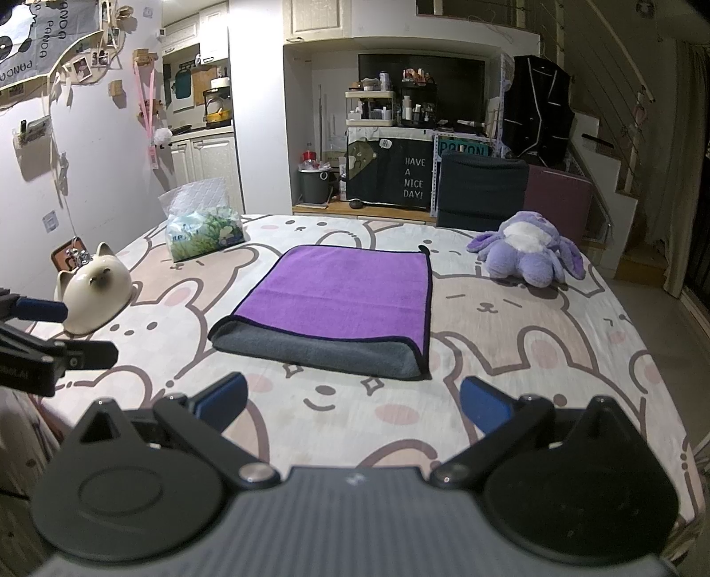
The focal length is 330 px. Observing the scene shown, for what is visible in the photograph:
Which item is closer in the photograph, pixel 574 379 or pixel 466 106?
pixel 574 379

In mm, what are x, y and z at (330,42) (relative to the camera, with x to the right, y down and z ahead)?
(-166, -1755, 1731)

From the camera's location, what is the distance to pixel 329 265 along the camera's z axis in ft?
2.047

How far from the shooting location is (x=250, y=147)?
7.245ft

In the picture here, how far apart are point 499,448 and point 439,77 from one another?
2642 millimetres

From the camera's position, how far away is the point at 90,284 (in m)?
0.443

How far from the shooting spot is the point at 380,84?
6.293ft

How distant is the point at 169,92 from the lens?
2.463 meters

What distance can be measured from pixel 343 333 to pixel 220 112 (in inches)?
98.76

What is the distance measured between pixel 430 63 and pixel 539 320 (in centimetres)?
233.6

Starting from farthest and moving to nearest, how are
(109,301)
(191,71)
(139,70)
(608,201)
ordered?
(191,71), (608,201), (139,70), (109,301)

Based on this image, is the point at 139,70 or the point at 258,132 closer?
the point at 139,70

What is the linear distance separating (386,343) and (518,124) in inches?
77.33

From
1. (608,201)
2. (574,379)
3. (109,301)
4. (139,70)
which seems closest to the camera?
(574,379)

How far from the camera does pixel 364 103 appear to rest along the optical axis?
2.024 metres

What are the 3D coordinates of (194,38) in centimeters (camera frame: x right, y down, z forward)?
(-129.1, -211.3, 177.8)

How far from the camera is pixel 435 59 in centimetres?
191.5

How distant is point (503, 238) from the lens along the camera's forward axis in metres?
0.643

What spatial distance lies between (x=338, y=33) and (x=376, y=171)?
1049mm

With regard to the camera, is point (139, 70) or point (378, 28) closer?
point (139, 70)

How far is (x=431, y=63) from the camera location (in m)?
1.943

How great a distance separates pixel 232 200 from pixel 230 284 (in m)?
2.252

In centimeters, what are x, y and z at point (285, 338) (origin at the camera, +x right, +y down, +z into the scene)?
(-9.3, 4.9, 43.7)
